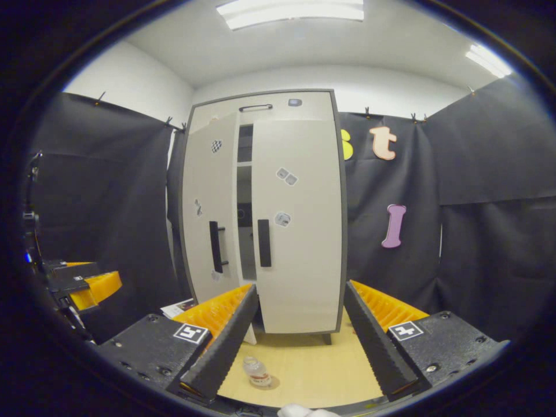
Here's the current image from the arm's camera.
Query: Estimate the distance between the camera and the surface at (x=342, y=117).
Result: 105.6 centimetres.
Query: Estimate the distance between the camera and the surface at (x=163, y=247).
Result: 107.6 centimetres.
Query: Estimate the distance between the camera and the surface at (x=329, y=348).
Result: 48.9 centimetres.
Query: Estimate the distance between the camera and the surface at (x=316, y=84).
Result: 122.3 centimetres.
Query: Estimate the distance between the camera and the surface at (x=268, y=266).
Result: 45.1 centimetres.
